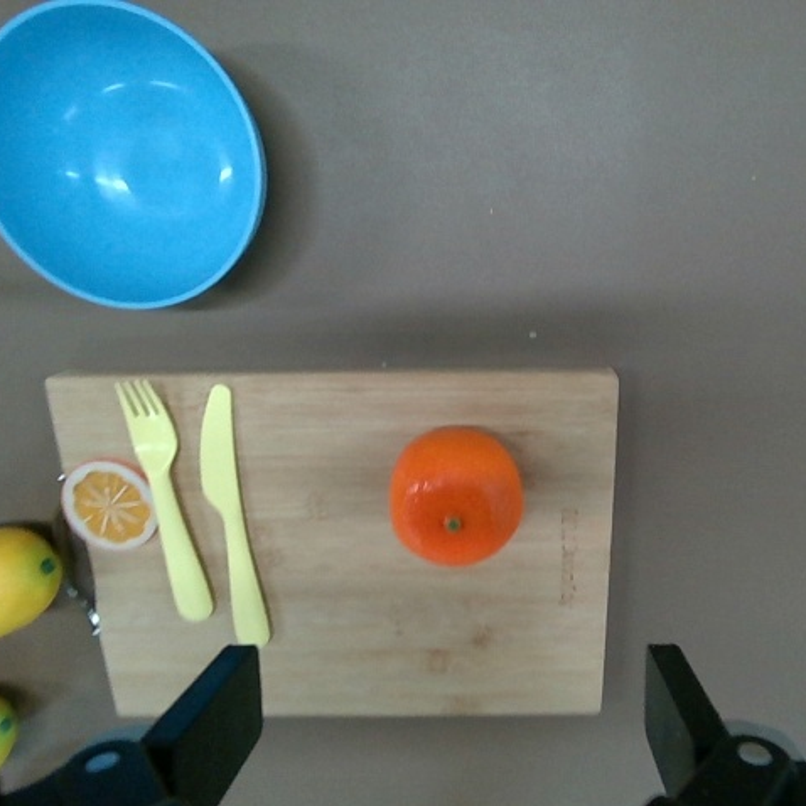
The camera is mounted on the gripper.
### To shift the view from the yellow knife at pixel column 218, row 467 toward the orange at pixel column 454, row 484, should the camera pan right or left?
right

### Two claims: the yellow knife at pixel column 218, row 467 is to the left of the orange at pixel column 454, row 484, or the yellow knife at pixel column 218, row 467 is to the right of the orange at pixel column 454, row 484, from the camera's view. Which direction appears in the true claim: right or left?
left

